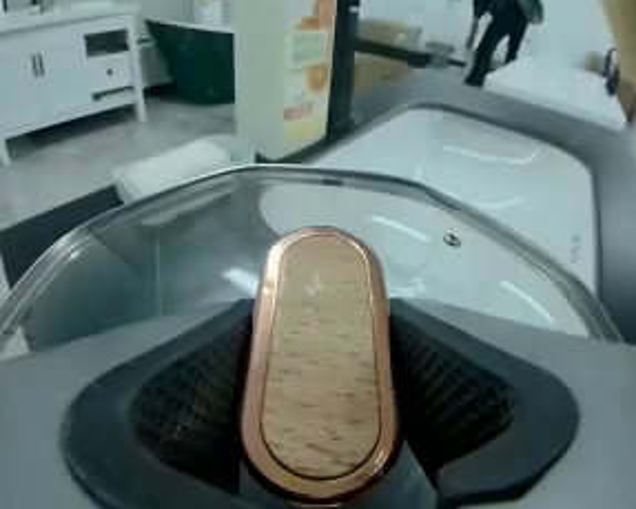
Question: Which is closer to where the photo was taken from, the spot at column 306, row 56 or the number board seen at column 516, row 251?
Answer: I can't answer that: there isn't a number board in the photo.

Question: Range to the handle seen at column 318, row 359?
Answer: 0.104 m.

